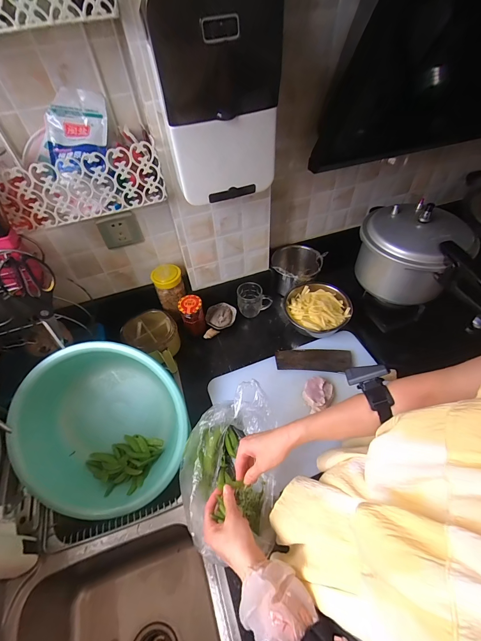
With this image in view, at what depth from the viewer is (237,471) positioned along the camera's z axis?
530mm

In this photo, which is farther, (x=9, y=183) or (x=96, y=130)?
(x=96, y=130)

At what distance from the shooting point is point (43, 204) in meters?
0.532

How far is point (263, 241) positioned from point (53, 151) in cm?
50.1

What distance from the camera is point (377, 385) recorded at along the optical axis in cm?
48.2

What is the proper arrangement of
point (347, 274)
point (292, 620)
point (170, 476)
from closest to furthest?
point (292, 620)
point (170, 476)
point (347, 274)

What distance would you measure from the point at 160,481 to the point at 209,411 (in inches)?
8.74

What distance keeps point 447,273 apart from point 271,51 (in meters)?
0.570

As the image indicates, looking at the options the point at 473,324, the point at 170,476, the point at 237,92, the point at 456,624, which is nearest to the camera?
the point at 456,624

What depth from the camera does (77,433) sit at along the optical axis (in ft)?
2.427

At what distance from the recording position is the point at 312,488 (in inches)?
18.20

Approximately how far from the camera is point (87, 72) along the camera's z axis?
500 millimetres

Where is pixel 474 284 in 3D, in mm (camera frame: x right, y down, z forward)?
(504, -78, 622)

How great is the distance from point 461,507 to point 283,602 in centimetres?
26.3

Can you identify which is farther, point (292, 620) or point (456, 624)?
point (292, 620)

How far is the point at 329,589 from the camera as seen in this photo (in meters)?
0.359

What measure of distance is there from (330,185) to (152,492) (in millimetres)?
931

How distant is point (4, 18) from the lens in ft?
1.200

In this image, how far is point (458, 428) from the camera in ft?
0.819

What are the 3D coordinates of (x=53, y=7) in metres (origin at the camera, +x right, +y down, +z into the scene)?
(-0.244, -0.409, 0.376)

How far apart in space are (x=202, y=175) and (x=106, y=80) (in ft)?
0.770

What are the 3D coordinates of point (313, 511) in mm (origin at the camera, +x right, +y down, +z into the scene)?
(108, 282, 427)

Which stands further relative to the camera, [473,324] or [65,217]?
[473,324]
